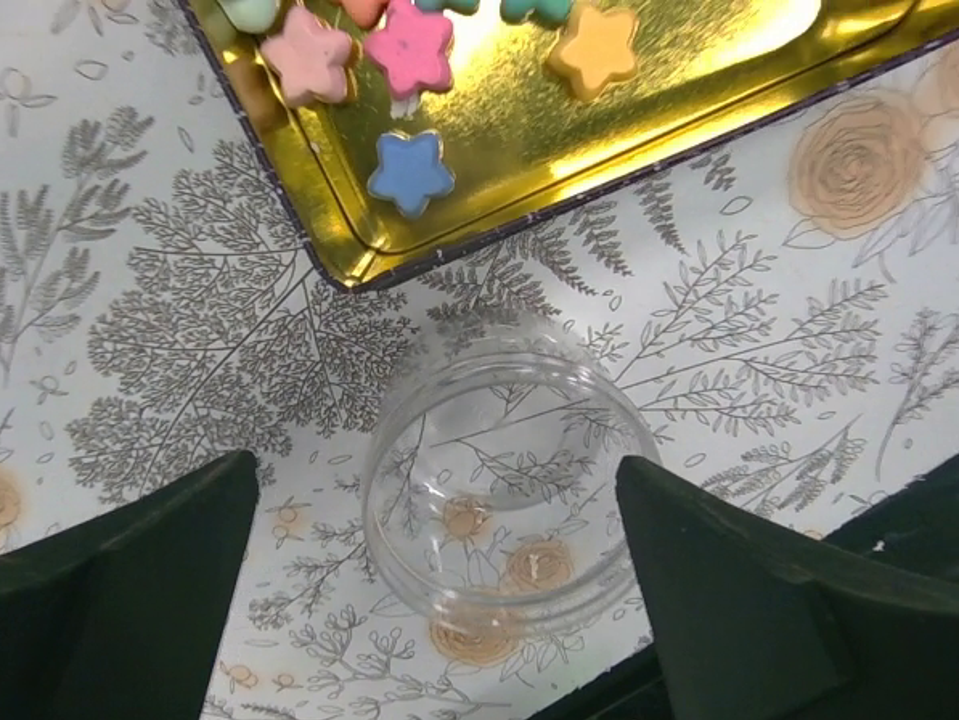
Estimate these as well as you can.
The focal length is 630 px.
sideways offset the square gold tin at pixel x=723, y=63 vs gripper
A: 7.9 centimetres right B: 7.9 centimetres left
Answer: A: 7.9 centimetres right
What is the depth gap between the gripper fingertips and the square gold tin, along the approach direction only?
A: 17.8 centimetres B: 55.8 centimetres C: 31.5 centimetres D: 10.0 centimetres
Answer: D: 10.0 centimetres
